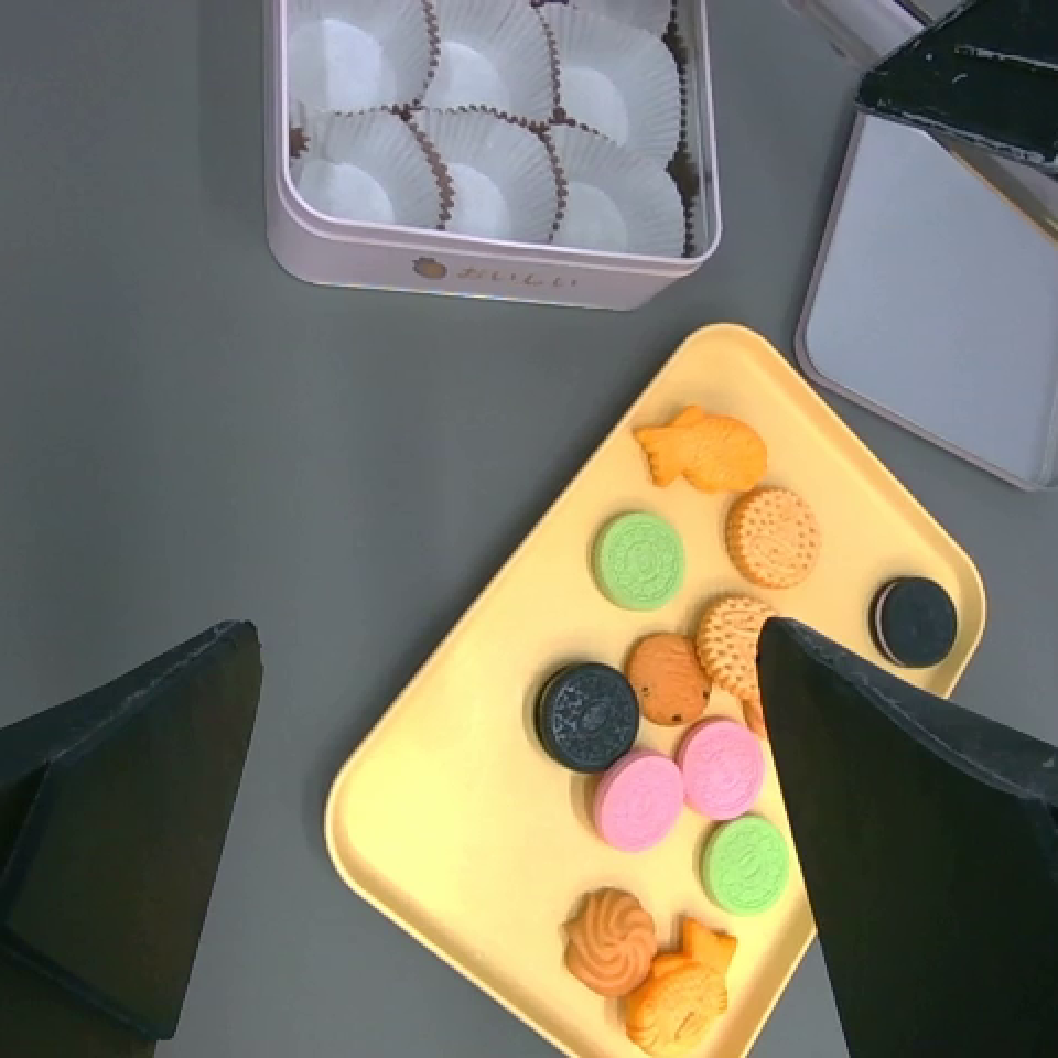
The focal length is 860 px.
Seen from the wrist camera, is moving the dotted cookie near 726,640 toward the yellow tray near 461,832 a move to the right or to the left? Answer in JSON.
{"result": "left"}
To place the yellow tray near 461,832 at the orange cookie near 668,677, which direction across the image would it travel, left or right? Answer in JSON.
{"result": "right"}
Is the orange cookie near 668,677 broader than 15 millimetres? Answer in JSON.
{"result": true}
